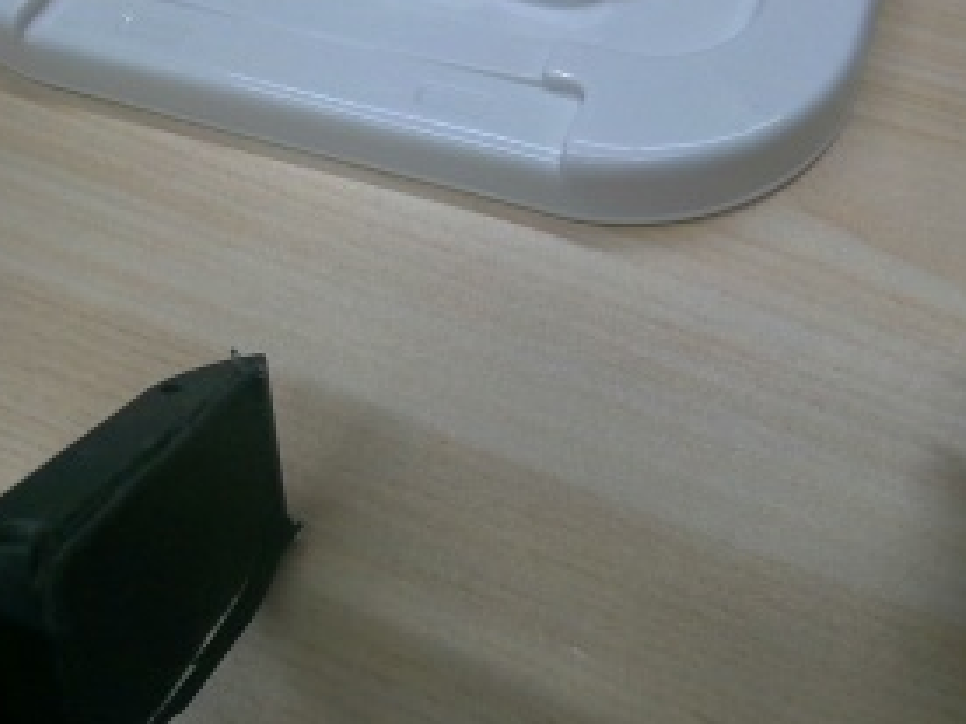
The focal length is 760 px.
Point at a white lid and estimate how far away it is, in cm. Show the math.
Position in the image: (589, 64)
Endpoints: (15, 68), (859, 68)
Apparent size = 859 − 15 = 844 px
Physical size ≈ 13.9 cm
Depth = focal length × physical size / apparent size = 760 × 13.9 / 844 = 12.5 cm
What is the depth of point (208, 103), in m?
0.121
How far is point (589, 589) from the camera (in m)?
0.093
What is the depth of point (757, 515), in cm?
9.7
